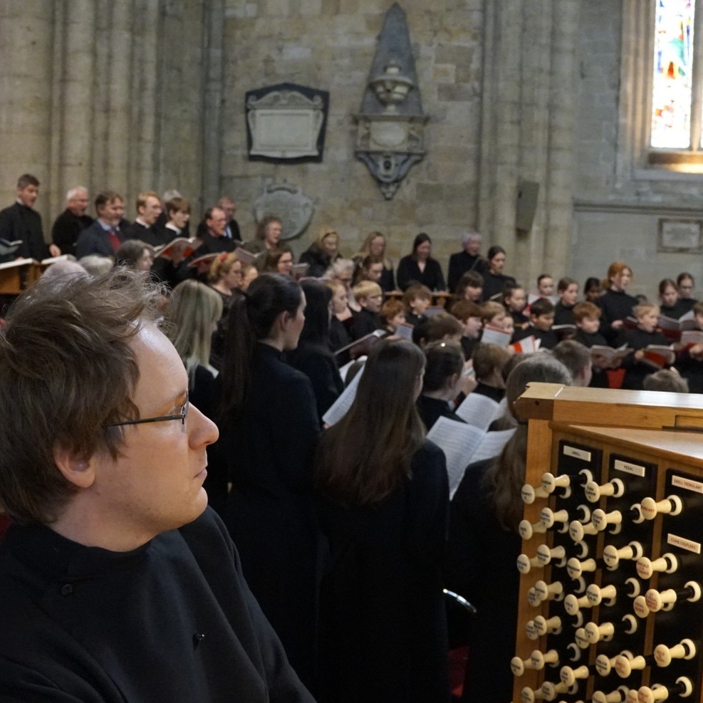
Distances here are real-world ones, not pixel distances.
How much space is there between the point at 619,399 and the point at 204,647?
3.50ft

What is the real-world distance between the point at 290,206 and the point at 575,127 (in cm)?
392

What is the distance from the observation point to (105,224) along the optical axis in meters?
8.68

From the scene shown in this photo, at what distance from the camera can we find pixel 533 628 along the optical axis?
7.60 ft

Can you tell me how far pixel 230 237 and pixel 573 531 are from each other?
8.27 meters

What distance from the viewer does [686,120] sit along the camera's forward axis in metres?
15.8

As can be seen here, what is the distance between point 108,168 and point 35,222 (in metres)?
2.59

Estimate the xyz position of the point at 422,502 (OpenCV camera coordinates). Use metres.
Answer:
(0.22, 0.46, 3.50)

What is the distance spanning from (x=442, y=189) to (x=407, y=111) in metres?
1.04

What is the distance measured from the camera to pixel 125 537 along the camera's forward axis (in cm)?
157

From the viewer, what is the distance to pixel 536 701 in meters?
2.38

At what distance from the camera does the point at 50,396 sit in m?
1.48

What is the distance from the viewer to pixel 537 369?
10.8ft

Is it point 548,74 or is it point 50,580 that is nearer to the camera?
point 50,580

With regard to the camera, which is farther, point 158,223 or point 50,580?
point 158,223

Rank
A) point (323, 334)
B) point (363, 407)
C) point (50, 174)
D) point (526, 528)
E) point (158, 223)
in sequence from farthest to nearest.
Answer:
point (50, 174) > point (158, 223) > point (323, 334) > point (363, 407) > point (526, 528)

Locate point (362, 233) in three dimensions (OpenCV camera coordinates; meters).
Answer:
(0.13, -1.45, 14.04)

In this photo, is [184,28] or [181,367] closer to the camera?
[181,367]

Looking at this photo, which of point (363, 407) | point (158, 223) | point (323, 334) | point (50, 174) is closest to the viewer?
point (363, 407)

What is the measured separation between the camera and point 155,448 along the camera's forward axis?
1.55m

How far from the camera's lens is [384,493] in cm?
348

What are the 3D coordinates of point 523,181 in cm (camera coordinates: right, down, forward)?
(204, -202, 1362)

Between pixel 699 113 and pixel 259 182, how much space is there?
621cm
